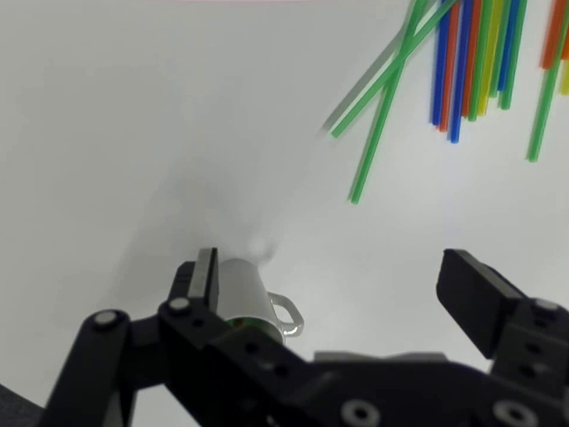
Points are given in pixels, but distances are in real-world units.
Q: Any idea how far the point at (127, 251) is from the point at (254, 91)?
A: 0.230 m.
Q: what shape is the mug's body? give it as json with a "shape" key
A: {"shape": "cylinder"}
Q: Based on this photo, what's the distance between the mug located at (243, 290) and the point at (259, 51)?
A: 0.240 m.
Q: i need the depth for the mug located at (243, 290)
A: 0.431 m.
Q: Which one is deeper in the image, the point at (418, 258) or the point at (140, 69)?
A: The point at (418, 258).
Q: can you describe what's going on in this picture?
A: a black gripper is reaching over a white surface, with a pale mug by its left finger. colorful straw-like sticks in green, blue, orange and yellow lie toward the top right, and two of the green ones cross each other.
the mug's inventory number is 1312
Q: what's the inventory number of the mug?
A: the mug's inventory number is 1312.
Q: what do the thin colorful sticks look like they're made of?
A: they look like they're made of plastic.
